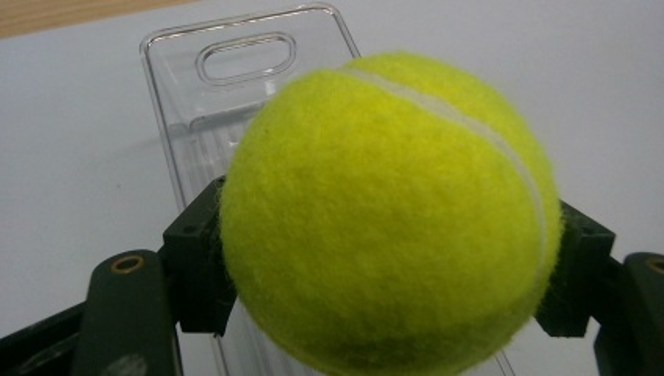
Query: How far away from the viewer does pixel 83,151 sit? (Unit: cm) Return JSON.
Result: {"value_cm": 21.3}
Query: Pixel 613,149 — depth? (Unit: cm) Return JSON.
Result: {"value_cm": 26.3}
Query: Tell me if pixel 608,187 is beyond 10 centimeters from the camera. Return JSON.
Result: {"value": true}
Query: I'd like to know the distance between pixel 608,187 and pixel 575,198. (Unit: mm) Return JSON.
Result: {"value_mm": 31}
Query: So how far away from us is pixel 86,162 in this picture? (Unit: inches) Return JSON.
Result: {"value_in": 8.3}
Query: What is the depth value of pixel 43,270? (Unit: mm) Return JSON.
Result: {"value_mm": 186}
